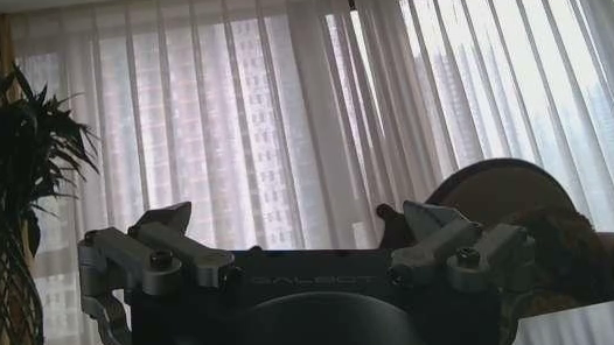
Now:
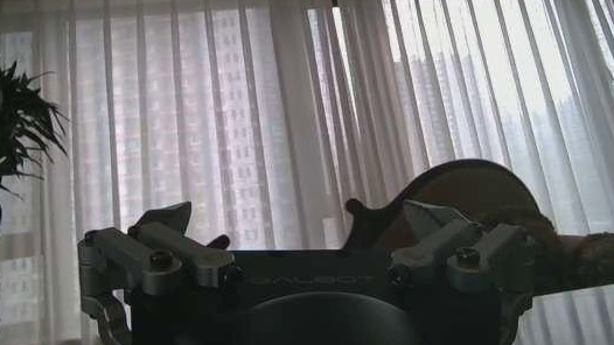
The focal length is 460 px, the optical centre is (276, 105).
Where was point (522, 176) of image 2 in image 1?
[554, 173]
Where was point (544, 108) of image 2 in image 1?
[572, 100]
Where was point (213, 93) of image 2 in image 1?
[234, 100]
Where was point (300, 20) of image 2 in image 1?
[319, 25]
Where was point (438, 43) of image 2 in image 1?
[459, 40]
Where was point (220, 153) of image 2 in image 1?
[243, 158]
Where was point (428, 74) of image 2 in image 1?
[451, 73]
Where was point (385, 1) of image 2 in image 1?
[403, 1]
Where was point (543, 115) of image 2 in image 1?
[571, 107]
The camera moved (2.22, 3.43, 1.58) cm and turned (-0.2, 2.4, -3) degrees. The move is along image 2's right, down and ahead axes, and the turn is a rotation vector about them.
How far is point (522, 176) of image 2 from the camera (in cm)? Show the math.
Same point in image 1: (554, 173)
Lens distortion: small
Corrected for the turn = (554, 173) rotated by (0.2, -2.4, 3) degrees = (524, 183)
Parallax in y = 183 - 176 = 7 px, too small to triangulate
Depth by eye ≈ 261.0 cm
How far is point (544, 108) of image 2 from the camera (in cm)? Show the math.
Same point in image 1: (572, 100)
Lens distortion: small
Corrected for the turn = (572, 100) rotated by (0.2, -2.4, 3) degrees = (545, 113)
Parallax in y = 113 - 108 = 5 px, too small to triangulate
Depth by eye ≈ 273.2 cm
